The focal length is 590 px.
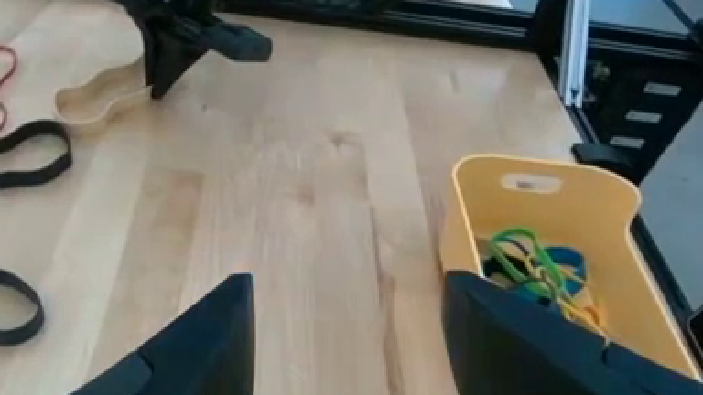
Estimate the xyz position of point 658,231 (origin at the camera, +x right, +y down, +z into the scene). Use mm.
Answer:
(909, 100, 1869)

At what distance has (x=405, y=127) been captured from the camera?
591 mm

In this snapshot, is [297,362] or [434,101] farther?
[434,101]

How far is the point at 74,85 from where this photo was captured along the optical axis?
21.12 inches

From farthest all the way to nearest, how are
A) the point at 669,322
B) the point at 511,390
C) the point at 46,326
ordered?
1. the point at 669,322
2. the point at 46,326
3. the point at 511,390

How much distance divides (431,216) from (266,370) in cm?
20.3

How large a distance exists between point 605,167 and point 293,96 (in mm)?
313

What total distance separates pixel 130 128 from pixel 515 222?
0.334 metres

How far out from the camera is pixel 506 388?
8.4 cm

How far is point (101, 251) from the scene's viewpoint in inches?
16.07

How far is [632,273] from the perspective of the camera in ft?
1.435

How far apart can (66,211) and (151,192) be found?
65mm

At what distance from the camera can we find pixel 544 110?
0.663m

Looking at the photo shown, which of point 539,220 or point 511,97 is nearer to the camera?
point 539,220

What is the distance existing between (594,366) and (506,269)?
0.386m

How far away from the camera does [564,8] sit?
0.709 meters

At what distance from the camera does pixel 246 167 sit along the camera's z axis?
1.651 ft

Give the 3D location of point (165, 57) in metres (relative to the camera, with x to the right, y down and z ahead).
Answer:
(-0.168, -0.126, 0.517)

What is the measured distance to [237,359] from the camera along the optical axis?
84 millimetres

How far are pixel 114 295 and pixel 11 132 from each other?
0.183 meters

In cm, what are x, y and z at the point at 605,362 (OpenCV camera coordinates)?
(2.9, 1.9, 7.2)

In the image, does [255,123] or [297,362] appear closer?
[297,362]

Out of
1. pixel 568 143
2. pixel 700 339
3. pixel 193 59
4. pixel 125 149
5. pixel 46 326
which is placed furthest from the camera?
pixel 568 143
